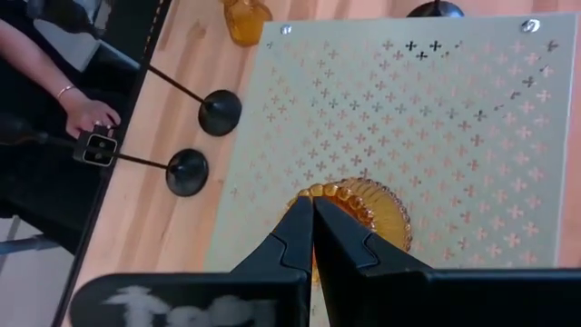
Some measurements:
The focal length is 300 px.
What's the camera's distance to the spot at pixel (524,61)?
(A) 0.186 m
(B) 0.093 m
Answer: A
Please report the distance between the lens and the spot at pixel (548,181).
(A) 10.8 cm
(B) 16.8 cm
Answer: B
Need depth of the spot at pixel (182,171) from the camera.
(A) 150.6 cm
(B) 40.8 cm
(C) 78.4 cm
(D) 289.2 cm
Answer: B
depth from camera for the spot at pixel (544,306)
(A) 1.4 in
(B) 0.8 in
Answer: A
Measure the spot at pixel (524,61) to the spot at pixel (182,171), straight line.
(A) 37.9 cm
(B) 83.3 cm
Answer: A
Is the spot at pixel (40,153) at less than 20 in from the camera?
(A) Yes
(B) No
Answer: B
